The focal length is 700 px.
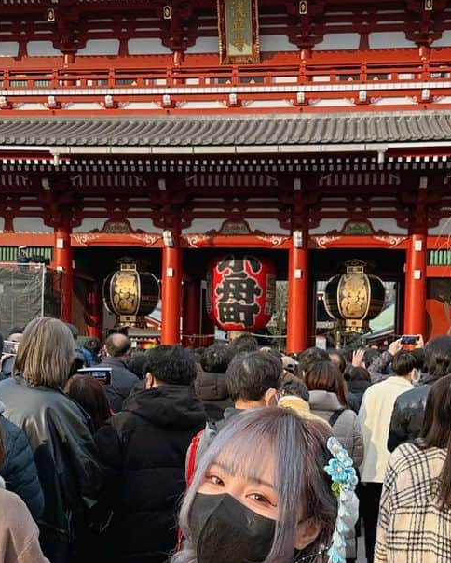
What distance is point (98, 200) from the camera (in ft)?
43.6

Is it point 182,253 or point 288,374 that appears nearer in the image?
point 288,374

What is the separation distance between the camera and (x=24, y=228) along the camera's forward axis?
13261 mm

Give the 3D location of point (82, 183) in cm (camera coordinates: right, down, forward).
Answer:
(-257, -171, 1295)

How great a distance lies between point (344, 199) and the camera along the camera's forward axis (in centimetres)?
1262

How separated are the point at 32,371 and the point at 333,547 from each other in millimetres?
1965

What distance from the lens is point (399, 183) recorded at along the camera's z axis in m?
12.1

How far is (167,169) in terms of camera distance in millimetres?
12239

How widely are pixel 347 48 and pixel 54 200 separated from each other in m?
5.87

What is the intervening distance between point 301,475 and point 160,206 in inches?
464

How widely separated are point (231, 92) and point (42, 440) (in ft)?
33.9

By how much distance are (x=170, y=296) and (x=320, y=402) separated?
25.6ft

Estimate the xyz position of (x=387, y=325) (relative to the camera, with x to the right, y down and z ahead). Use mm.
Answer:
(3207, 897, 13914)

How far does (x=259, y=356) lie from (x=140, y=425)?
0.75 m

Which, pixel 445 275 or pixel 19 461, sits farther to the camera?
pixel 445 275

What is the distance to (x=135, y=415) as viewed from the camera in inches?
141

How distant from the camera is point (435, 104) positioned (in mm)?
12154

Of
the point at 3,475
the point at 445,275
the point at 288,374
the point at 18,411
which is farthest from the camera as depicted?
the point at 445,275

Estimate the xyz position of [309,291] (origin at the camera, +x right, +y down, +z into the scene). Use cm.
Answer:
(152, 22, 1272)

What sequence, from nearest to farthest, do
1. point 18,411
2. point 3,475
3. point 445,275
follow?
point 3,475
point 18,411
point 445,275

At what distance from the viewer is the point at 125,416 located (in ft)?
11.9

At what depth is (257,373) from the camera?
371 cm

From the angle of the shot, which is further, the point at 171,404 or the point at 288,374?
the point at 288,374
